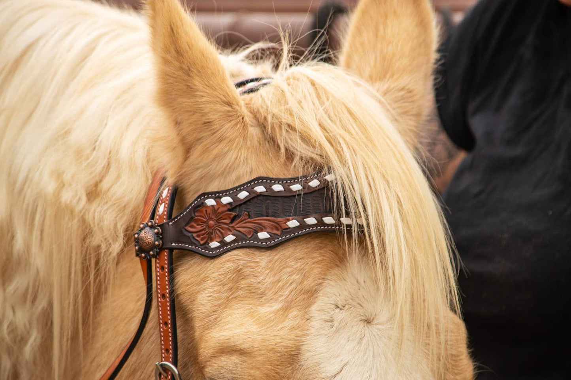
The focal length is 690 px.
**What's the depth of the round decorative concha in this frame (meters)? No need to be exact.**
0.70

**what depth is the tooled leather browband located at (246, 217) at
Report lengths in meters. No need to be exact.**
0.68

**Between the spot at (547, 298) and the spot at (370, 173), what's closest to the camera?**
spot at (370, 173)

**Report the depth value at the spot at (87, 186). Report lengths in meters. No need to be exact.**
0.75

**Depth of the spot at (294, 242) from the viewer (meters)? No need to be exact.**
0.68

**Determine the distance from the tooled leather browband located at (246, 217) to the round decorative concha located at (147, 240). Report lengths in meters. No need to be exact.**
0.11

